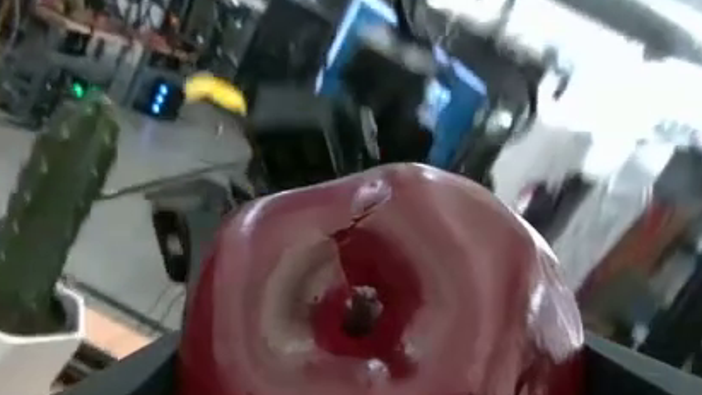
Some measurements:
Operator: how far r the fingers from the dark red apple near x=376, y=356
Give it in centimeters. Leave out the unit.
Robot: 2.8
